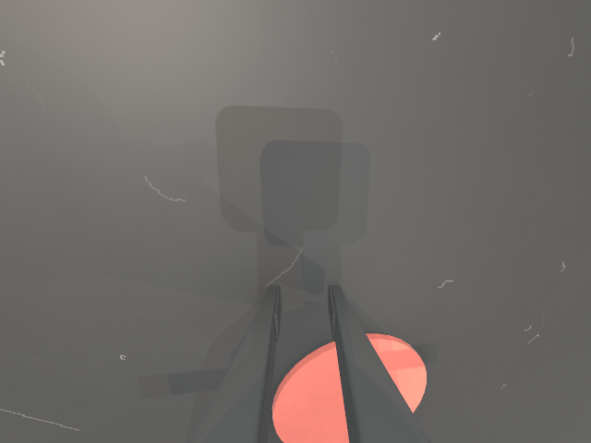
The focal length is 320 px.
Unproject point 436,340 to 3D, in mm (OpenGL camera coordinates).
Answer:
(80, -67, -182)

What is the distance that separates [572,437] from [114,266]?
369 millimetres

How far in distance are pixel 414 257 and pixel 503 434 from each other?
192 mm

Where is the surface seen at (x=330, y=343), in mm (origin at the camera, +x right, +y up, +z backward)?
(18, -63, -164)

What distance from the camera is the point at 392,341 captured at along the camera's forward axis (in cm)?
16.9

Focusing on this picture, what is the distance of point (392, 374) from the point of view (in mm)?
179

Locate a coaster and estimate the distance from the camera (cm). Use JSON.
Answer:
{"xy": [319, 392], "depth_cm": 17.2}

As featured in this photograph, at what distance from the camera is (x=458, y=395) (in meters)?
0.207

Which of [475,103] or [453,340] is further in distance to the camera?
[453,340]

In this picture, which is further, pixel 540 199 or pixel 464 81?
pixel 540 199

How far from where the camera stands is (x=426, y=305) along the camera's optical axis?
0.169 meters

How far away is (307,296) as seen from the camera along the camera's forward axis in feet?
0.492

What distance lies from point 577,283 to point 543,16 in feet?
0.496

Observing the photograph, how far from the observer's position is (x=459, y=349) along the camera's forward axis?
0.621 feet

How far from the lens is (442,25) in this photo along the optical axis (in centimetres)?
11.6

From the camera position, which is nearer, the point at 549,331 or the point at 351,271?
the point at 351,271

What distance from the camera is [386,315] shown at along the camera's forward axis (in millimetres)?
166

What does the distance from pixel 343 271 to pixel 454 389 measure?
0.420 ft
